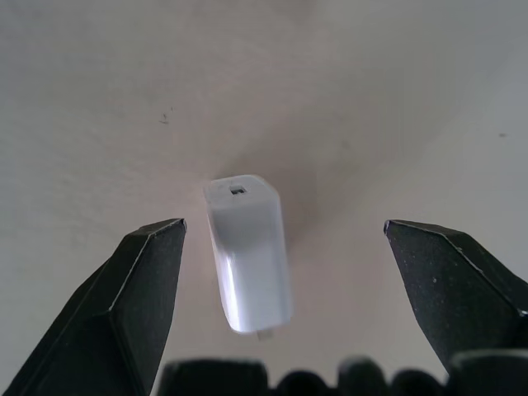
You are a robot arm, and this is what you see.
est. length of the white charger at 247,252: 2 inches.
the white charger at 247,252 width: 1 inch.
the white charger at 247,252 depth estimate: 4 inches.
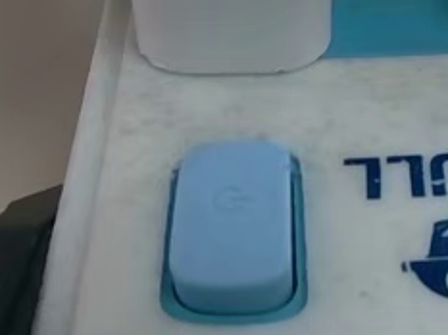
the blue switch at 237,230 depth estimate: 3 inches.
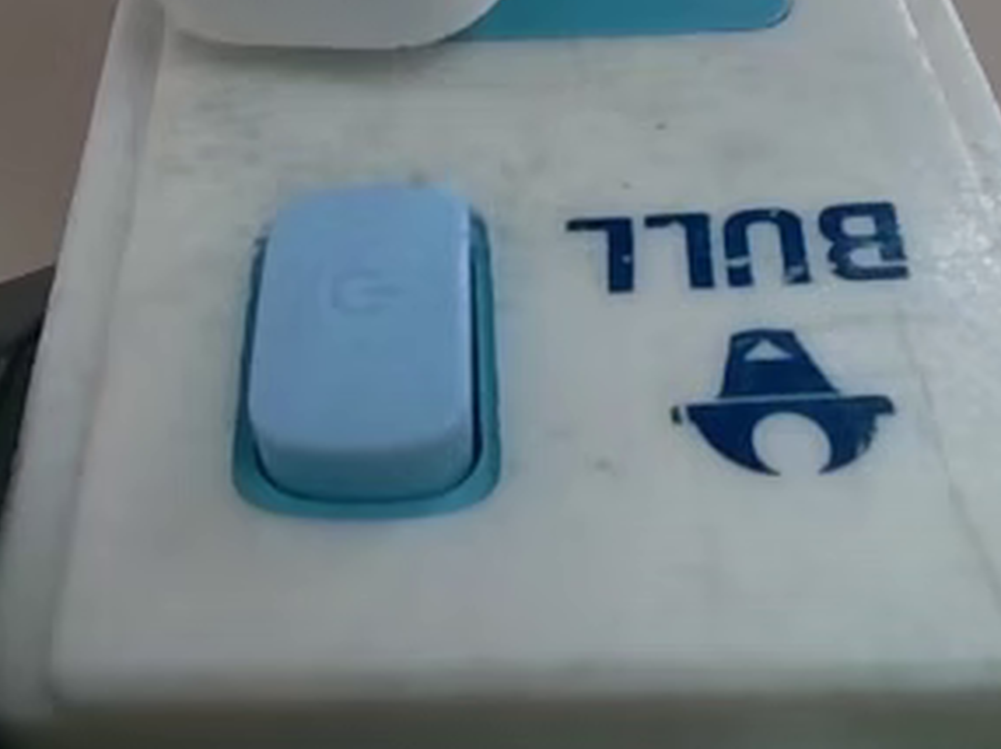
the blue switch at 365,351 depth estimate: 3 inches.
